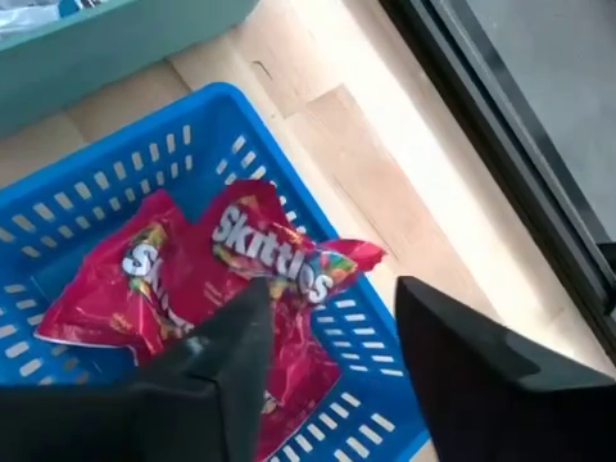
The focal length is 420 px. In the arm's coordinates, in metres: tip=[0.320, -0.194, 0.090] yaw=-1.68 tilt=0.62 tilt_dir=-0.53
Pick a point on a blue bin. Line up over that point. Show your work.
Blue bin: pixel (18, 238)
Where the gripper would land: (306, 304)
Error right in the picture: about -0.096 m
Error up in the picture: about 0.022 m
Picture right, in the arm's axes = (cos(yaw), sin(yaw)) = (cos(-1.68), sin(-1.68)) = (-0.109, -0.994)
Picture up, in the arm's axes = (-sin(yaw), cos(yaw)) = (0.994, -0.109)
Move = error right * picture right + error up * picture up = -0.096 * (-0.109, -0.994) + 0.022 * (0.994, -0.109) = (0.032, 0.093) m
Goal = tip + move = (0.320, -0.194) + (0.032, 0.093) = (0.352, -0.101) m
Length of the move = sqrt(0.032^2 + 0.093^2) = 0.098 m
Already lined up (within 0.02 m)? 0.098 >= 0.02, so no
